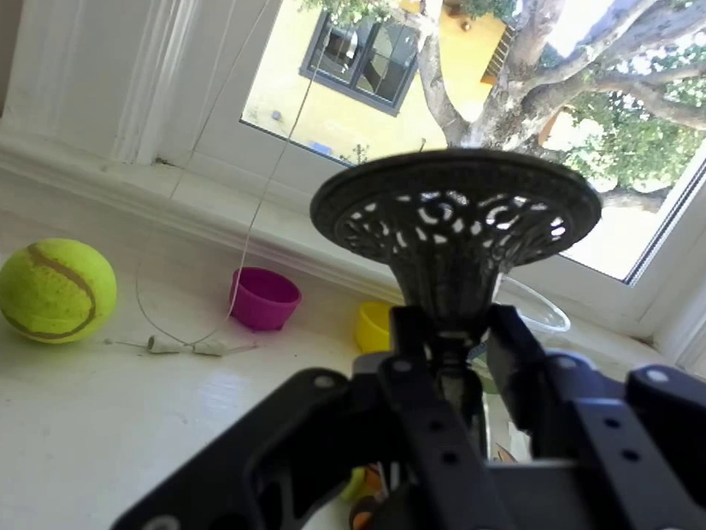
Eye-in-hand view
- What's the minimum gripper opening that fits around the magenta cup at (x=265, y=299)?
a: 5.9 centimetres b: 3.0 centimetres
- a
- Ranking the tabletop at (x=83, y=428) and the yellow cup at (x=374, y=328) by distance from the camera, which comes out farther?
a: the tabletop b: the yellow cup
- b
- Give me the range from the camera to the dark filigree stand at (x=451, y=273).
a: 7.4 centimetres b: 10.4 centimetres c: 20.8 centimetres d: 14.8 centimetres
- d
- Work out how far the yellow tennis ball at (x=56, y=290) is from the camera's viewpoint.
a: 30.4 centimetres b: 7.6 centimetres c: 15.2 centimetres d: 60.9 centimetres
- a
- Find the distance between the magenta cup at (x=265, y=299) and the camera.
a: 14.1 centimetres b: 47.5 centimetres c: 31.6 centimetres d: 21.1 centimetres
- b
